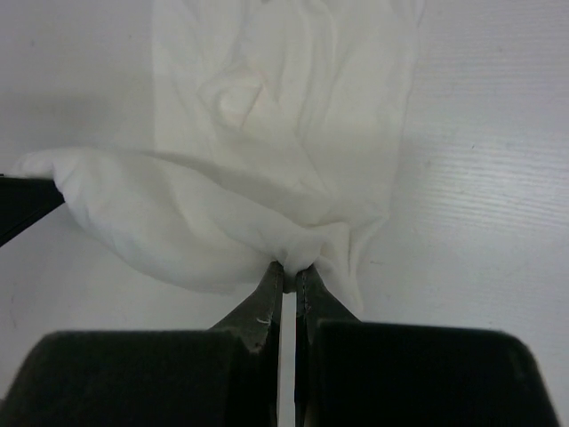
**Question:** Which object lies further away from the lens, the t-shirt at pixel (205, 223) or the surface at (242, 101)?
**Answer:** The surface at (242, 101).

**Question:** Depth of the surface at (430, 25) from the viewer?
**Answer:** 26.1 centimetres.

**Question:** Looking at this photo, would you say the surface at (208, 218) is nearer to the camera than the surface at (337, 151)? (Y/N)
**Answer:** Y.

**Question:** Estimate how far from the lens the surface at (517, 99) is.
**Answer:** 24.7 centimetres.

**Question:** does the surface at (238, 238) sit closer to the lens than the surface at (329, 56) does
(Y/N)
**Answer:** Y.

